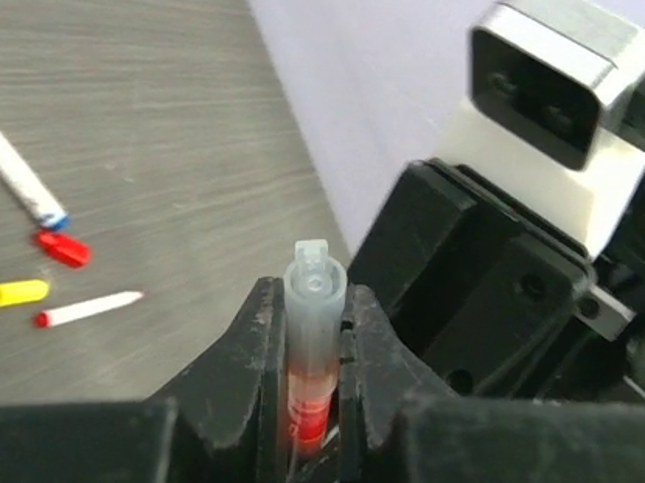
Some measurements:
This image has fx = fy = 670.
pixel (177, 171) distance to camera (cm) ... 53.9
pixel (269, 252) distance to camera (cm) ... 61.1
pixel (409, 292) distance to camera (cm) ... 19.8
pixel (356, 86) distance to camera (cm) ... 72.3
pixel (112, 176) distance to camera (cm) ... 47.9
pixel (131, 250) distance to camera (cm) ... 47.1
